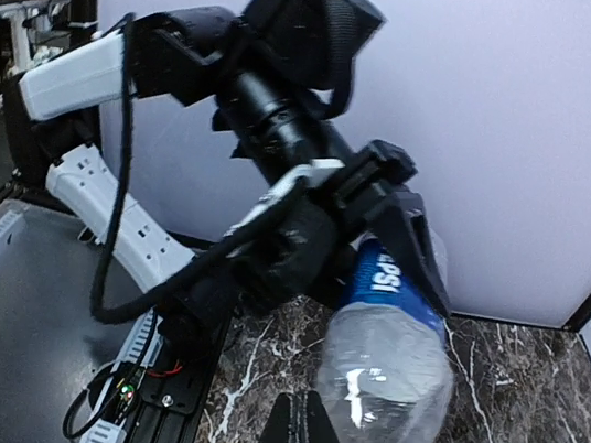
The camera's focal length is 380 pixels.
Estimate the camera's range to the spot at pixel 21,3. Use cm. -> 48.2 cm
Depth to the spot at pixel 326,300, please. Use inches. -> 8.3 in
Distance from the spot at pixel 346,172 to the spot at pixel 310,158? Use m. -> 0.029 m
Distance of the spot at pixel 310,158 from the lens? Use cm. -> 21.2 cm
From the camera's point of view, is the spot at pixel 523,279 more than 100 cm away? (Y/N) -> N
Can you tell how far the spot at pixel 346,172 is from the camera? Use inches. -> 7.6 in
